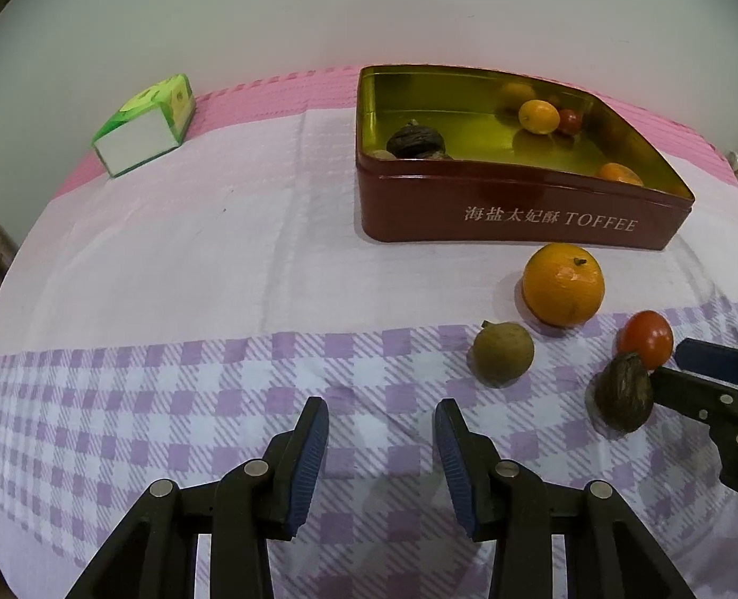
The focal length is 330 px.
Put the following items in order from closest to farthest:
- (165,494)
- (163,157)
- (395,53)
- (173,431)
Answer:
(165,494) → (173,431) → (163,157) → (395,53)

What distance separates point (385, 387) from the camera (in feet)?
0.432

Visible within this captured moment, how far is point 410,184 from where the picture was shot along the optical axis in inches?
5.70

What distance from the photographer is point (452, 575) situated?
0.086 m

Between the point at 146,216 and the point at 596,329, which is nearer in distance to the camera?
the point at 596,329

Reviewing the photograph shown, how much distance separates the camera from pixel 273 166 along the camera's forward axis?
0.230 m

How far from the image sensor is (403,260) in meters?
0.169

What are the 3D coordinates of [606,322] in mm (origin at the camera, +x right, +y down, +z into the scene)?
(127, 10, 141)

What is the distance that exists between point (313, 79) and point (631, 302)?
41.6 centimetres

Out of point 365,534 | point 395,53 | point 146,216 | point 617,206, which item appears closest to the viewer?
point 365,534

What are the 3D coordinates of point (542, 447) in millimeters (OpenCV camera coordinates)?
(72, 61, 112)

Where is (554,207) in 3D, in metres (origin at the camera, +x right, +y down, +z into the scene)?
(0.099, -0.051, 0.150)

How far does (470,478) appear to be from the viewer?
2.78 inches

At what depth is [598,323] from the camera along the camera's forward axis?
0.463 ft

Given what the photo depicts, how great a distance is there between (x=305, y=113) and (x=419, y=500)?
32.5 cm

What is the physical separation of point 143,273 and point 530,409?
0.773 ft

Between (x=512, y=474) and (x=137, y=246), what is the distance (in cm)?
25.9

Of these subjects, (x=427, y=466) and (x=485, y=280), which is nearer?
(x=427, y=466)

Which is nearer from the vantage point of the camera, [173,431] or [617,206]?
[173,431]

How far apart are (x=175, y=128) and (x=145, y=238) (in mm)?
158

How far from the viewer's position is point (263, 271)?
171 millimetres

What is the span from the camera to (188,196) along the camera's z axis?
0.221m

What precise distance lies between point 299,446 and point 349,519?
0.045m
